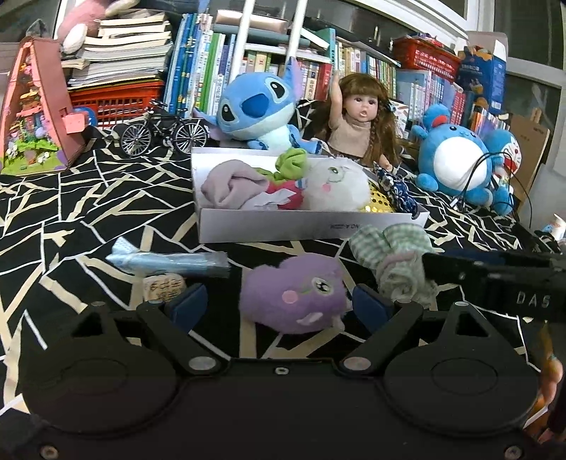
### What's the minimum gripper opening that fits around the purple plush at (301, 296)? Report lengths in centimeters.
7.1 cm

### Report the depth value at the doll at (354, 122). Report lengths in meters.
0.511 m

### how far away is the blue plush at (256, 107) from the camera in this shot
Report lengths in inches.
16.6 in

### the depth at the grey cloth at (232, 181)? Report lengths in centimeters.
24.7 cm

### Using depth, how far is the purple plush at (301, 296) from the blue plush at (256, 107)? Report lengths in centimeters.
36.2 cm

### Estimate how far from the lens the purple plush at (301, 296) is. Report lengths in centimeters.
15.7 cm

